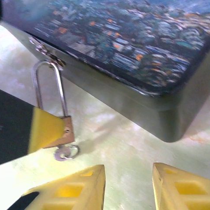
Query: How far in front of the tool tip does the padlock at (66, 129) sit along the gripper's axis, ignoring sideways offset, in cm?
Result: 6.6 cm
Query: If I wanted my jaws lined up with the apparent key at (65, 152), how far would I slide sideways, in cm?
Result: left by 6.2 cm
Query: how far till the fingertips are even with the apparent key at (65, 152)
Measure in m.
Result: 0.066 m
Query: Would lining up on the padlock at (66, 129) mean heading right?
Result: nope
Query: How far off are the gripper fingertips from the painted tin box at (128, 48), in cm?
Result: 6.8 cm
